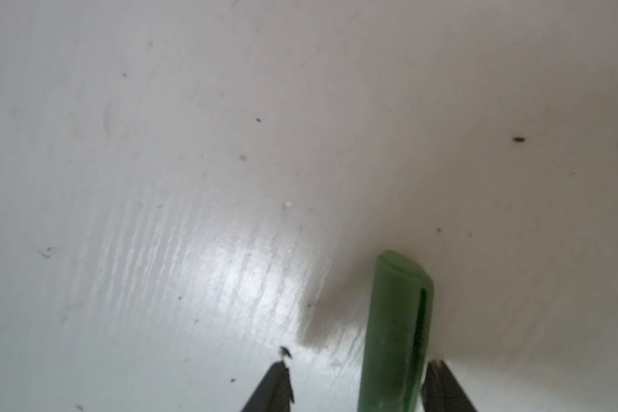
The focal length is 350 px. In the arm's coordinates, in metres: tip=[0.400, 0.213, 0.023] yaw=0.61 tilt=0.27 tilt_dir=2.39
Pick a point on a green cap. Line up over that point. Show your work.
Green cap: pixel (394, 355)
Where the gripper would land: (354, 365)
Gap right in the picture ≈ 0.012 m
Gap up in the picture ≈ 0.006 m
Picture right, in the arm's axes = (cos(yaw), sin(yaw)) = (cos(0.61), sin(0.61)) = (0.820, 0.573)
Picture up, in the arm's axes = (-sin(yaw), cos(yaw)) = (-0.573, 0.820)
Move = gap right × picture right + gap up × picture up = 0.012 × (0.820, 0.573) + 0.006 × (-0.573, 0.820) = (0.006, 0.012) m
Goal = tip + move = (0.400, 0.213) + (0.006, 0.012) = (0.406, 0.225) m
Length of the move = √(0.006² + 0.012²) = 0.013 m
Already lined up (within 0.02 m)? 0.013 < 0.02, so yes
